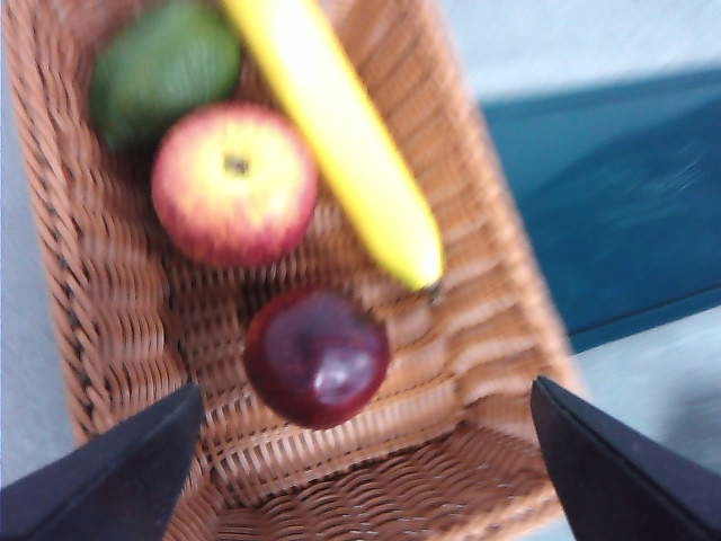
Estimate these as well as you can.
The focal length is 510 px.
The real-world width of the red apple-like fruit at pixel (233, 169) is close to 6 cm.
From where the picture was taken, the red apple-like fruit at pixel (233, 169) is about 20 cm away.
In this image, the depth of the yellow banana at pixel (291, 40) is roughly 23 cm.
